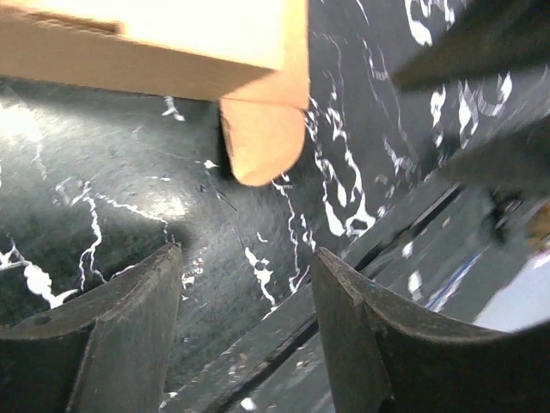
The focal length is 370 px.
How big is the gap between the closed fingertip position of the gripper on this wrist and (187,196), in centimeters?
5.9

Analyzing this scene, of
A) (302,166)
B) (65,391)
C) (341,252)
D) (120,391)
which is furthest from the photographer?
(341,252)

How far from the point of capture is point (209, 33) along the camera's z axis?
0.415 ft

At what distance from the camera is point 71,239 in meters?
0.16

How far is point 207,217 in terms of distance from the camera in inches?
7.82

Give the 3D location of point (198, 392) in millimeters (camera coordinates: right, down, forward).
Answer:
(-43, 103, 202)

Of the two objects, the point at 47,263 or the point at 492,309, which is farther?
the point at 492,309

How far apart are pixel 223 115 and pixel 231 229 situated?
6.2 centimetres

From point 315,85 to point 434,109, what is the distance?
0.419 ft

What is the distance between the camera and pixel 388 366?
0.235 feet

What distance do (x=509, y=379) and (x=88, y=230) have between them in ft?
0.54

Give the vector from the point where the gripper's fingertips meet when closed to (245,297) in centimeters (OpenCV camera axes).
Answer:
(-0.5, 3.4, 6.6)

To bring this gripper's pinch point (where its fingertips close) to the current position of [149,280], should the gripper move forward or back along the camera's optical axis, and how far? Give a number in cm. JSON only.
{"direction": "back", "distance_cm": 4.4}

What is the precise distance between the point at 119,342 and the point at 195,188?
119 millimetres

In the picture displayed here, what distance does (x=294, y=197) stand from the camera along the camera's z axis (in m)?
0.23

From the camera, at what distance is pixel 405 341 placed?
6.5 centimetres

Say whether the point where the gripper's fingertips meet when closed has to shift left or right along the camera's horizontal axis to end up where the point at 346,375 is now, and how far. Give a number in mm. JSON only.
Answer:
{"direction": "right", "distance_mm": 32}

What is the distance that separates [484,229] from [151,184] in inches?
12.77

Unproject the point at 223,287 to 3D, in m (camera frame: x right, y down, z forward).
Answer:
(-0.029, 0.045, 0.206)

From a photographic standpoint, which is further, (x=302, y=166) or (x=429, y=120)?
(x=429, y=120)

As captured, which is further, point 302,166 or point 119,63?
point 302,166

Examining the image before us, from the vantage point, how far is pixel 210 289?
0.661 feet

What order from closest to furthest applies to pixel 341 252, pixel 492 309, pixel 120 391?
pixel 120 391 → pixel 341 252 → pixel 492 309

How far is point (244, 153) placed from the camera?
0.20 meters

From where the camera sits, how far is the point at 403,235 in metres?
0.30

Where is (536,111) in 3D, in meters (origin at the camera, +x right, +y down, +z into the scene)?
(0.284, -0.103, 0.421)

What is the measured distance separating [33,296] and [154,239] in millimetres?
57
